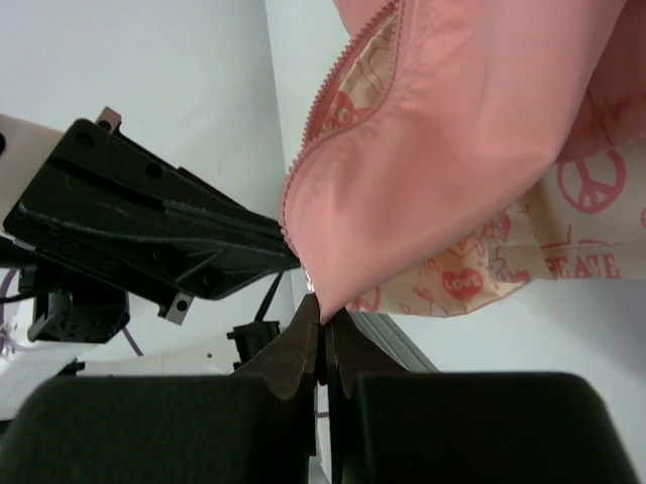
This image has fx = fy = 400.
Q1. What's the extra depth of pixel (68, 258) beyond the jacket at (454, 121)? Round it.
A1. The gap is 6 cm.

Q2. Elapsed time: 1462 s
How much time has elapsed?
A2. The elapsed time is 1462 seconds.

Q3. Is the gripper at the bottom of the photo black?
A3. Yes, it's black.

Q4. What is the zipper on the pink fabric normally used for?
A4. It is used to fasten and unfasten the edges of the fabric.

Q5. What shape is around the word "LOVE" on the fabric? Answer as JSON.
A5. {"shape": "heart"}

